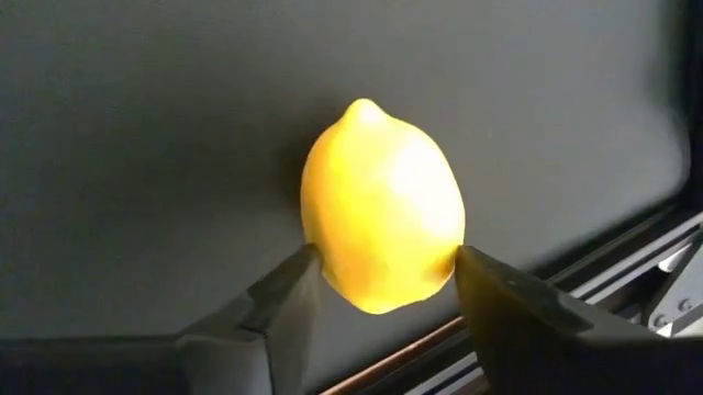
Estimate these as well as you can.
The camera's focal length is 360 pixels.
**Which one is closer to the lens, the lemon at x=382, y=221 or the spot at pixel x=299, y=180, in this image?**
The lemon at x=382, y=221.

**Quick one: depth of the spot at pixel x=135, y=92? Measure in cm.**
10.1 centimetres.

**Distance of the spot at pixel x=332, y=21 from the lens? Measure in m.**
0.111 metres.

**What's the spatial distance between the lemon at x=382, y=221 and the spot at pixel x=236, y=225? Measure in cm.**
5.7 centimetres.

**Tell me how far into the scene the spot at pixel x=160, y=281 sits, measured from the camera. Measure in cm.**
12.4 centimetres.

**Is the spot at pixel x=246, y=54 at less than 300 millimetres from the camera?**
Yes.

